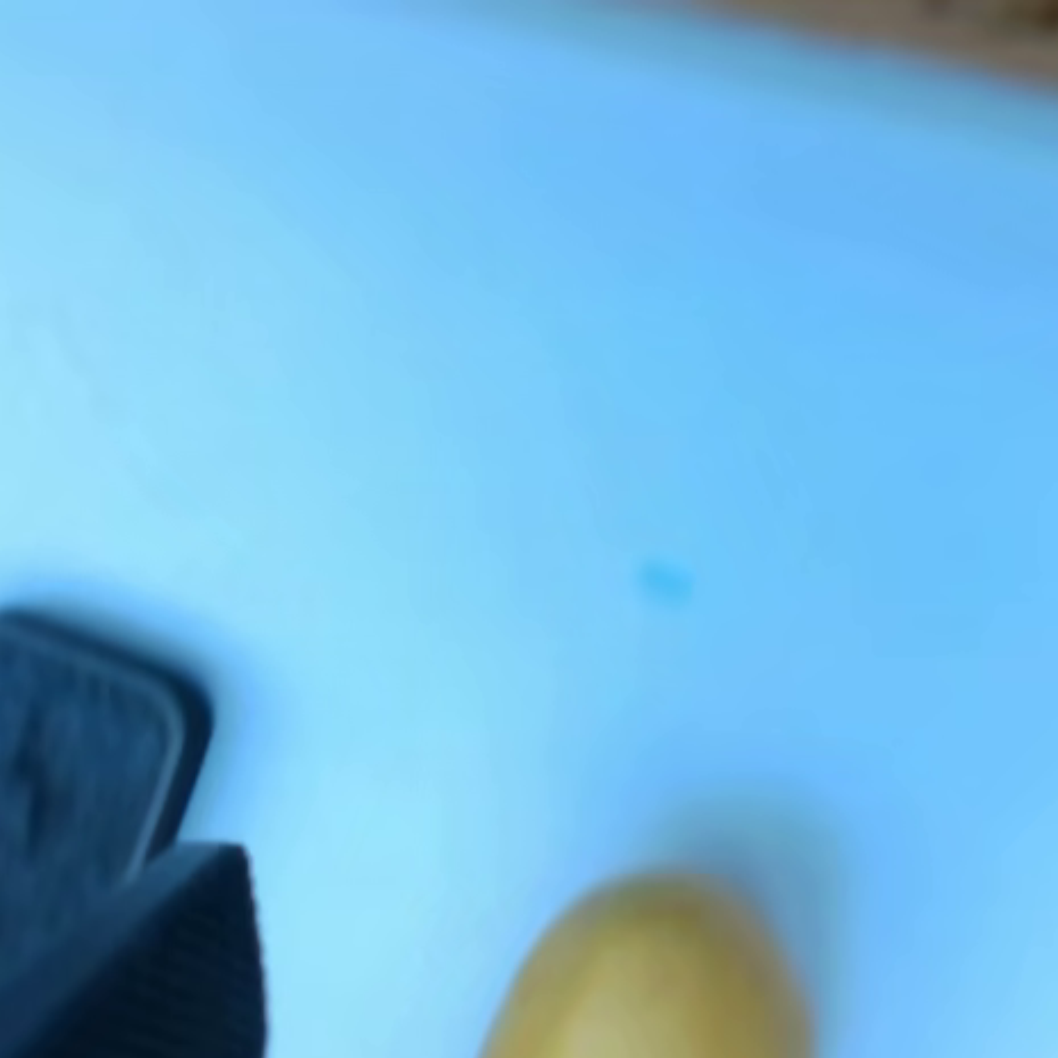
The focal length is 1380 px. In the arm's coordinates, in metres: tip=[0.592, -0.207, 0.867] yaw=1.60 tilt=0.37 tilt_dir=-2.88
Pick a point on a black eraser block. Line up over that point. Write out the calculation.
Black eraser block: at (87, 738)
Going straight down, the gripper lands at: (751, 688)
Error right in the picture ≈ -0.118 m
Error up in the picture ≈ -0.010 m
Picture right, in the arm's axes = (cos(yaw), sin(yaw)) = (cos(1.60), sin(1.60)) = (-0.029, 1.000)
Picture up, in the arm's axes = (-sin(yaw), cos(yaw)) = (-1.000, -0.029)
Move = error right * picture right + error up * picture up = -0.118 * (-0.029, 1.000) + (-0.010) * (-1.000, -0.029) = (0.013, -0.118) m
New position = tip + move = (0.592, -0.207) + (0.013, -0.118) = (0.605, -0.325) m
Length of the move = sqrt(0.013^2 + (-0.118)^2) = 0.119 m
Already lined up (within 0.02 m)? 0.119 >= 0.02, so no
